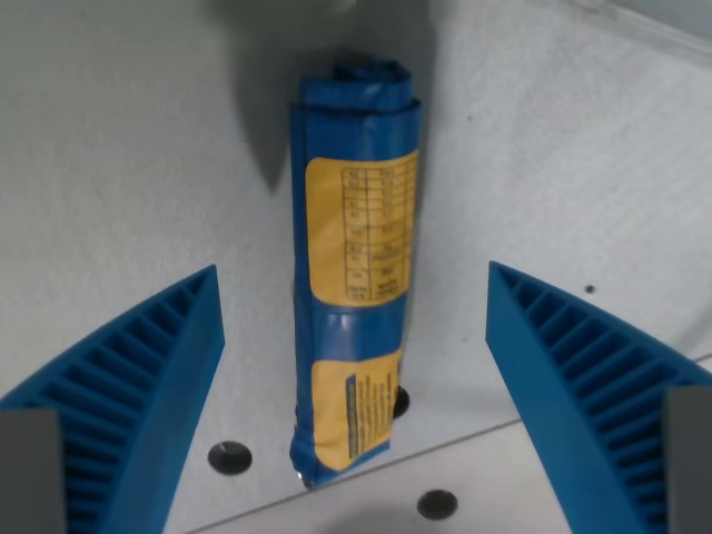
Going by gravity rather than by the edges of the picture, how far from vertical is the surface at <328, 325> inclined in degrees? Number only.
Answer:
63
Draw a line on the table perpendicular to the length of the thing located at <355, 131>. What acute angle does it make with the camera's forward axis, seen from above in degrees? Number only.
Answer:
87
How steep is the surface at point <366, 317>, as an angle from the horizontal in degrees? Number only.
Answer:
7
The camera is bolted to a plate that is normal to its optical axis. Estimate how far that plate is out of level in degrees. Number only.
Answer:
27
